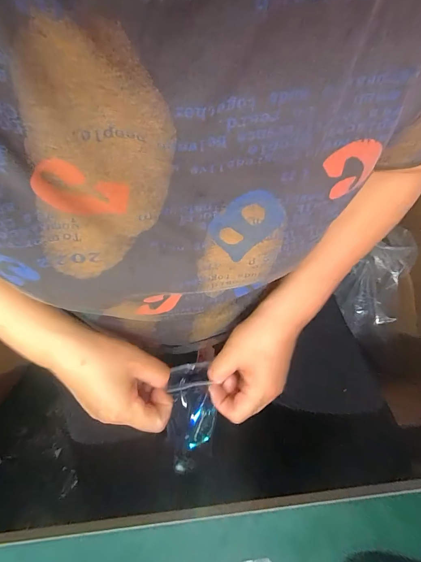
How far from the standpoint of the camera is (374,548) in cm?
25.8

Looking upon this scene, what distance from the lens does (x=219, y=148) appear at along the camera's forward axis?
0.531 ft

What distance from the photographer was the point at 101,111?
139mm

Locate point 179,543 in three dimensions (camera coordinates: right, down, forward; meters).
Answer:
(-0.026, 0.218, 0.249)

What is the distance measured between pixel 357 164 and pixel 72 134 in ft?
0.521

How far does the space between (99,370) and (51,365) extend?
0.046m

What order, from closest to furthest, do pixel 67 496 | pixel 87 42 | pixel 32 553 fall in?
pixel 87 42, pixel 32 553, pixel 67 496

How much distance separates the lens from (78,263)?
7.62 inches

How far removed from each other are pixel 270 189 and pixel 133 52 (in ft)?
0.335

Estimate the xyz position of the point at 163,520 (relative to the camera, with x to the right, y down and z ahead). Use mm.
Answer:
(-42, 207, 259)

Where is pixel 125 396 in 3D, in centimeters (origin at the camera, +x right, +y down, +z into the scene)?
(-7.8, 10.6, 27.6)

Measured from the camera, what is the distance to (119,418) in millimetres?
275

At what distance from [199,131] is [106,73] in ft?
0.152

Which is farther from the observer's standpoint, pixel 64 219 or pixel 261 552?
pixel 261 552

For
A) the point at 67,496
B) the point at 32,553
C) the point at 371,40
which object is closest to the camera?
the point at 371,40

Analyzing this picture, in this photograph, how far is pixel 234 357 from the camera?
0.328 metres

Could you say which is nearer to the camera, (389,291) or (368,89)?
(368,89)

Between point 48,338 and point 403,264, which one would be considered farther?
point 403,264

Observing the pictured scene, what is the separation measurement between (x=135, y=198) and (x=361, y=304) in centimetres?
75.9

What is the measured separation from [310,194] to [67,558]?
1.103 ft

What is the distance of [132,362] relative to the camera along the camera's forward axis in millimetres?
290

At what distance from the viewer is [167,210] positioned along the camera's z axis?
0.192 m

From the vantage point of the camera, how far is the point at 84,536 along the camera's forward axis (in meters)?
0.246
